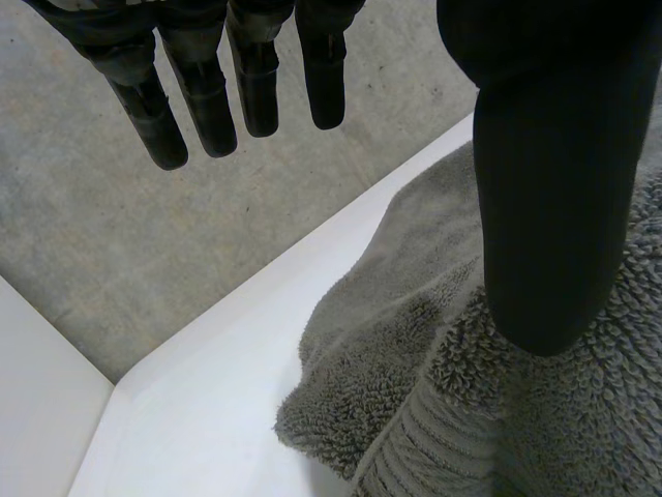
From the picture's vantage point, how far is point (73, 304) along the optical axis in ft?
2.125

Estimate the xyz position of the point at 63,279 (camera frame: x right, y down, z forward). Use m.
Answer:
(-0.424, 0.043, 0.637)

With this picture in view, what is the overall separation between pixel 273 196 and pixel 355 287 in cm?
38.1

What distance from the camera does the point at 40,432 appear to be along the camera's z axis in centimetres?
46.5

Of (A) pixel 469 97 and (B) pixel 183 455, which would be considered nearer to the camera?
(B) pixel 183 455

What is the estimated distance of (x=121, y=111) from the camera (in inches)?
24.49

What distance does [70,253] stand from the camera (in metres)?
0.634

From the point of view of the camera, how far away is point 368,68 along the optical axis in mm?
727

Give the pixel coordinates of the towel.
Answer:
[579, 414]

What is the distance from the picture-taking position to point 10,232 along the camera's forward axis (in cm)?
60.5

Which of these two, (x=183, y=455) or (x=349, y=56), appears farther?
(x=349, y=56)

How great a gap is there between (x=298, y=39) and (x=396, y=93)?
200 mm

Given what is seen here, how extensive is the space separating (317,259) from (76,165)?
39.7 cm

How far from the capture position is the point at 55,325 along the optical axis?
643mm

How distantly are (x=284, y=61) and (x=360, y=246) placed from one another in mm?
365

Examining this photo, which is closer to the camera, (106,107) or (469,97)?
(106,107)

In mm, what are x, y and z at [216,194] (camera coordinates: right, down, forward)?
(-194, -97, 684)

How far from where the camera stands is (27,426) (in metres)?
0.454
